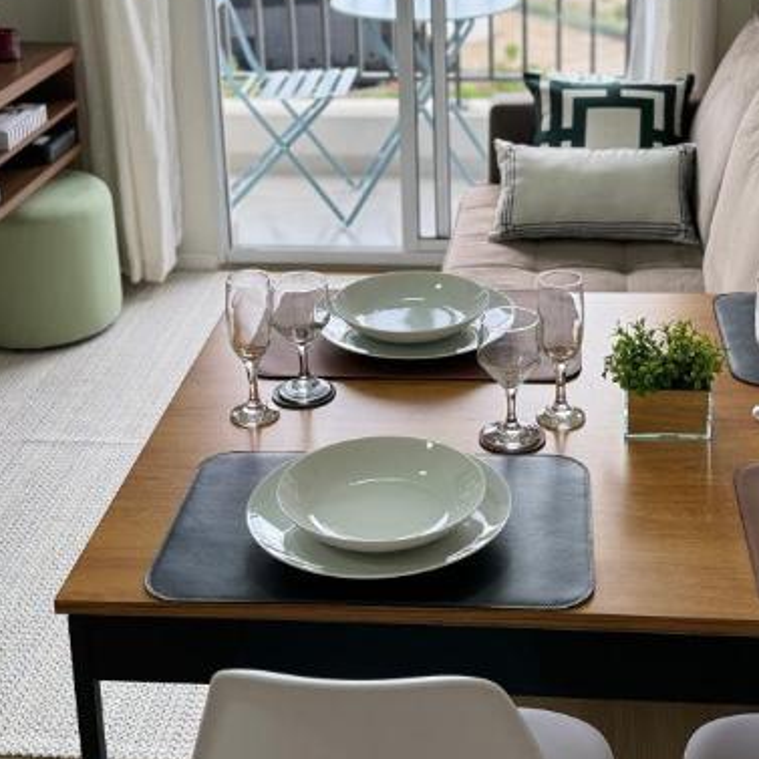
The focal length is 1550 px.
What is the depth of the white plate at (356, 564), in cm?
177.6
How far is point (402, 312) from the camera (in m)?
2.35
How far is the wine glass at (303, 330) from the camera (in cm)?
220.7
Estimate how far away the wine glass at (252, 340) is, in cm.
211.9
